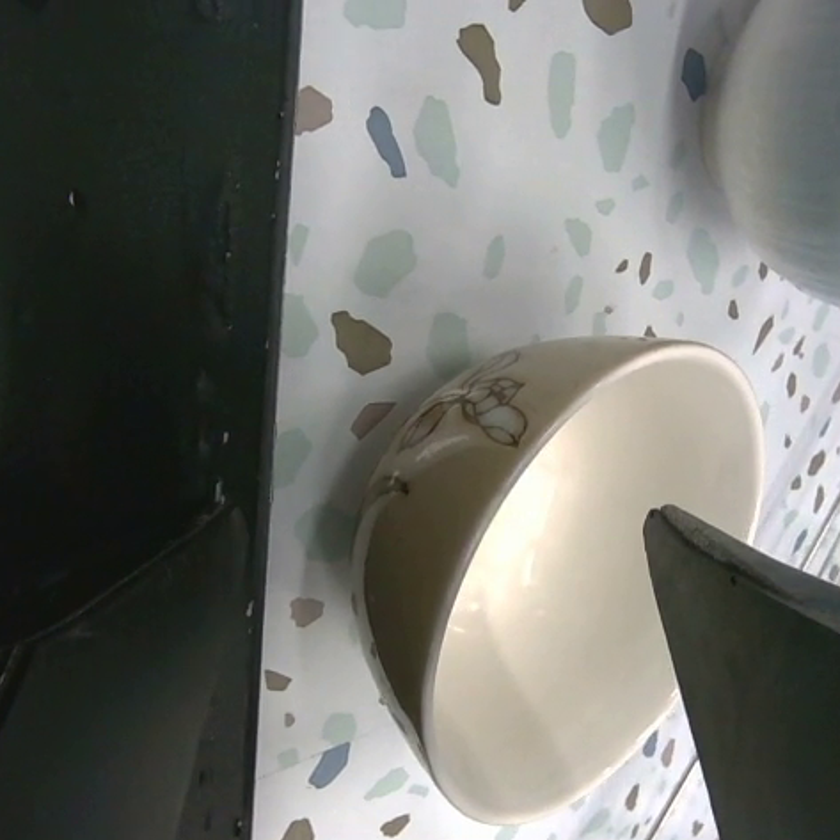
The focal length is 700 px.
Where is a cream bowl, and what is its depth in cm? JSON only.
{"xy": [507, 608], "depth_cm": 20.7}
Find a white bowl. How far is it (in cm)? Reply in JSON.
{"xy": [785, 119], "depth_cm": 17.8}
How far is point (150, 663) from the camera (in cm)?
10.5
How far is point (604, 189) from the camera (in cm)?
20.7
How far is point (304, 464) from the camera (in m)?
0.170
